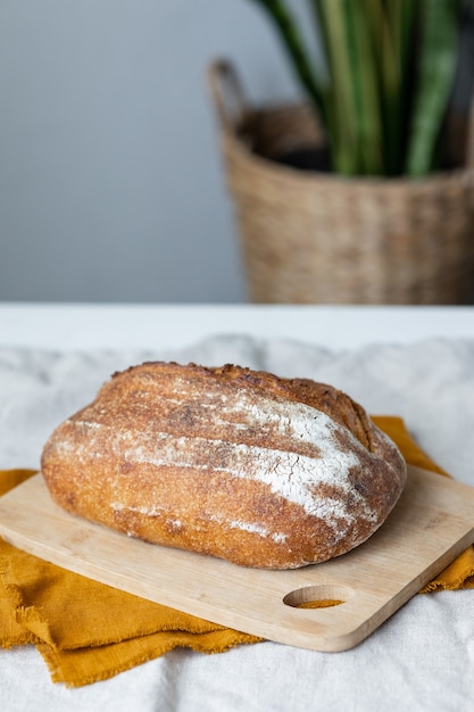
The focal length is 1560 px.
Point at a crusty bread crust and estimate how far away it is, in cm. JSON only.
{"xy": [226, 464], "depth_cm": 95.2}
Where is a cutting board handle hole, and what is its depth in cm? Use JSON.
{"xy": [318, 596], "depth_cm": 94.3}
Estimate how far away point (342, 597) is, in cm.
94.0
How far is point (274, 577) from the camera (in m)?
0.948
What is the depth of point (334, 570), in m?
0.951
